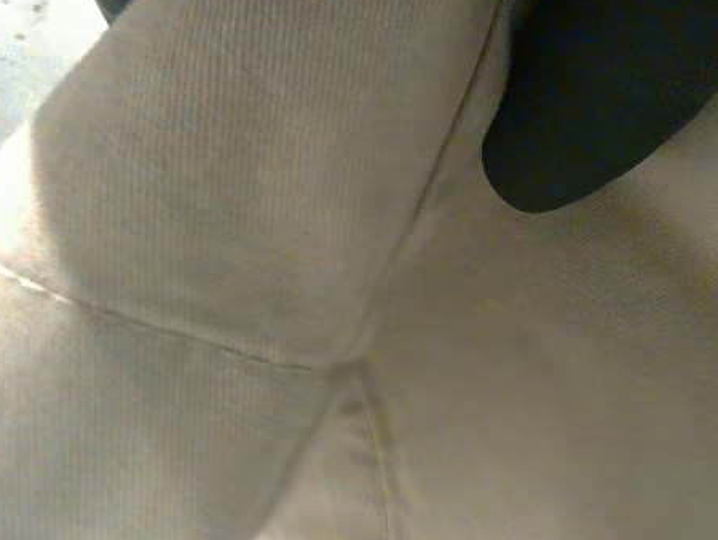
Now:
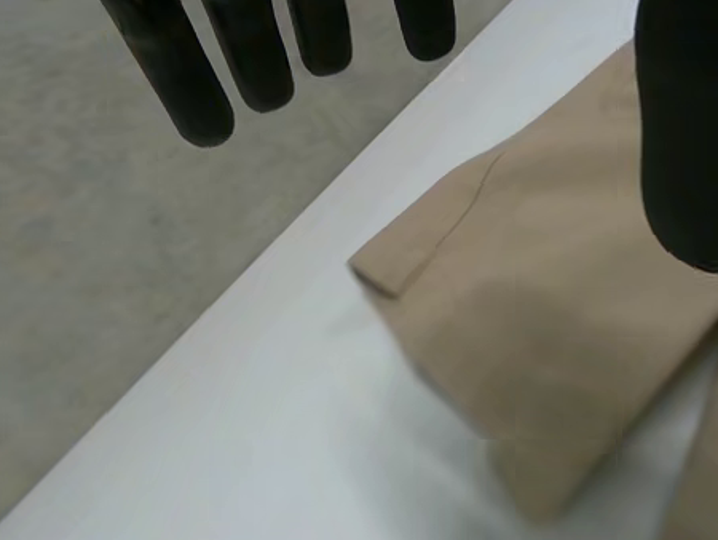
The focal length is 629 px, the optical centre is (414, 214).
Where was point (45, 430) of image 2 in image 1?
out of view
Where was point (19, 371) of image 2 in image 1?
out of view
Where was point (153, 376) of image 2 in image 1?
out of view
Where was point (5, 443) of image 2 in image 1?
out of view
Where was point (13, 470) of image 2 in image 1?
out of view
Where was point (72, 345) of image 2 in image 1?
out of view
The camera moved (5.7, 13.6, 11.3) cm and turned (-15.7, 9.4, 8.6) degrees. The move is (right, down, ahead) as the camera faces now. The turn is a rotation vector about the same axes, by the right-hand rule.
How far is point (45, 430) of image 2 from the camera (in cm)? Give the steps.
Same point in image 1: out of view, so can't triangulate
Depth by eye ≈ 57.9 cm
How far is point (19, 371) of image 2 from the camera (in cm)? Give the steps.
Same point in image 1: out of view, so can't triangulate
Depth by eye ≈ 56.7 cm
